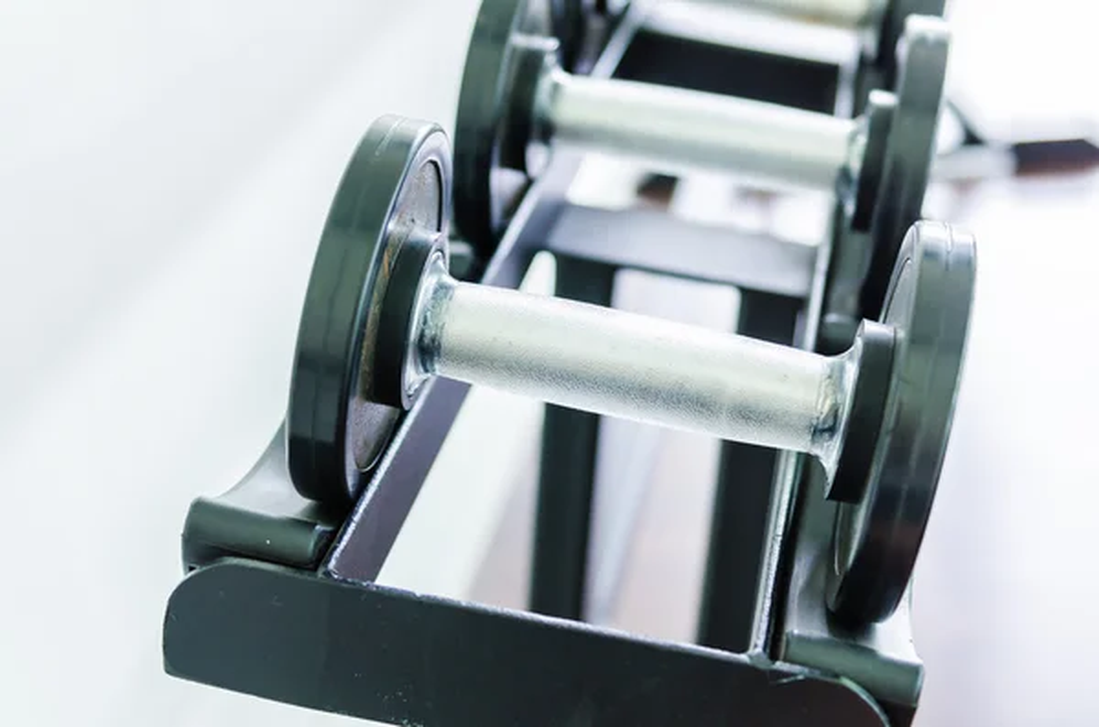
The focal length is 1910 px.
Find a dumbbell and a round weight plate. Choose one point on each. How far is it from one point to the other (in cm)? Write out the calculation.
Dumbbell: at (623, 365), depth ~ 61.4 cm
Round weight plate: at (909, 425), depth ~ 56.3 cm
Difference in the image plane ~ 8.4 cm
Depth difference = 61.4 - 56.3 = 5.1 cm
Distance = sqrt(difference in the image plane**2 + depth difference**2) = sqrt(8.4**2 + 5.1**2) = 9.8 cm
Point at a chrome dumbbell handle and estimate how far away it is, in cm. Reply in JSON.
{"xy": [629, 367], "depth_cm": 61.4}
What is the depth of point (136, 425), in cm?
68.1
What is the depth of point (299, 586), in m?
0.590
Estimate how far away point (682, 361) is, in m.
0.614
